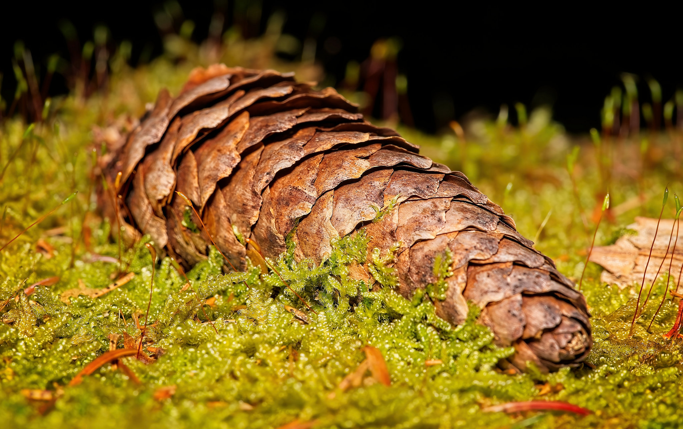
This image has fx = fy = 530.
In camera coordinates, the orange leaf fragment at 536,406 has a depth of 0.086 m.
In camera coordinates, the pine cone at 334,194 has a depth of 0.104 m.
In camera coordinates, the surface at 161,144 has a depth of 0.124 m.
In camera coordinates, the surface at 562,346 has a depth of 0.086 m.
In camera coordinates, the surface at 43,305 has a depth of 0.105 m.
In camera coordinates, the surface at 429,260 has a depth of 0.095 m.
